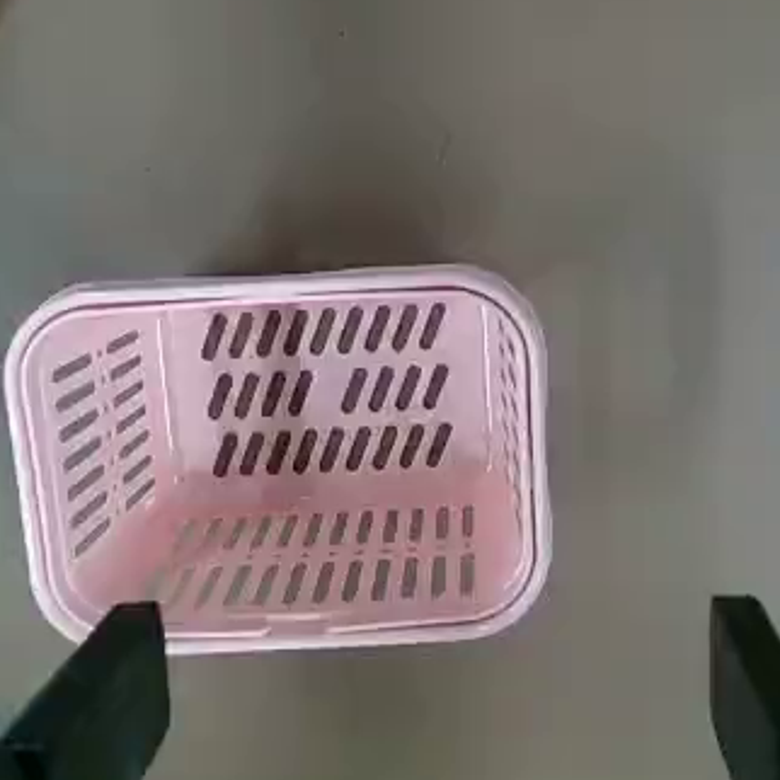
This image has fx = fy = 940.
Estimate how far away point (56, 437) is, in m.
0.500
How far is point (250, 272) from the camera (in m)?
0.619
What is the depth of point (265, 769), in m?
0.671
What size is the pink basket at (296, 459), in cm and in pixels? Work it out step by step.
Physical size ≈ 27.3 cm
Opposite edges: (17, 476), (542, 448)
Size in the image = √((542 - 17)² + (476 - 448)²) = 526 px
